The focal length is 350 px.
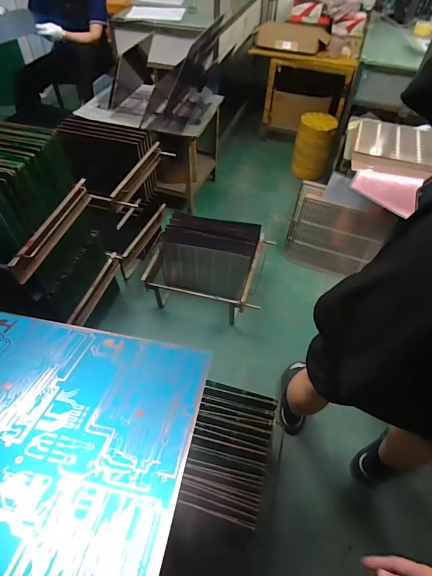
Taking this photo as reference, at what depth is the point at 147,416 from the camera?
1.600 feet

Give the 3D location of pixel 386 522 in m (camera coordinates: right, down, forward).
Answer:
(0.539, 0.743, 1.094)

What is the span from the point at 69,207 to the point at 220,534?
1.09m

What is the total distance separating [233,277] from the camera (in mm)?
1506

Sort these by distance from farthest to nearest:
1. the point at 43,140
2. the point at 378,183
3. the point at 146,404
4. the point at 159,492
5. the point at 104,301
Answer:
the point at 104,301 > the point at 378,183 > the point at 43,140 > the point at 146,404 > the point at 159,492

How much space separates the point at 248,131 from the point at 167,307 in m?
1.71

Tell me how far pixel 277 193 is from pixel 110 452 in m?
1.88

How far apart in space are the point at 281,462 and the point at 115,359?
29.86 inches

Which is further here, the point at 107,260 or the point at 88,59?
the point at 88,59

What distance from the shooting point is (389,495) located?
1.14 metres

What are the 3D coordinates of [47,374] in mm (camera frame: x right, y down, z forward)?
(-262, 135, 536)

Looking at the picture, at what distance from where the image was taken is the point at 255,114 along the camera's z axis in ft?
8.53

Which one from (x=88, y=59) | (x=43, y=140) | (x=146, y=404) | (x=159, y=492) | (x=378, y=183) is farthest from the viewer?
(x=88, y=59)

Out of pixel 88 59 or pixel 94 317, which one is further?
pixel 88 59

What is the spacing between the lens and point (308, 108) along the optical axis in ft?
7.29

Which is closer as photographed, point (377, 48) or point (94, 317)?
point (94, 317)

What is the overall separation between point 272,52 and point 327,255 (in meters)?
1.30

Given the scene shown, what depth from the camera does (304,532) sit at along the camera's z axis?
1.03 metres

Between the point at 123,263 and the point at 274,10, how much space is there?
1.94m

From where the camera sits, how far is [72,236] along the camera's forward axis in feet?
3.84

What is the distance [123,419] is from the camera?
18.90 inches

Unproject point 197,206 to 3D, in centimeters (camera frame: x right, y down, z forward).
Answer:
(-10.9, -47.7, 201.1)

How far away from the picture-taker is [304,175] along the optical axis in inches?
80.68
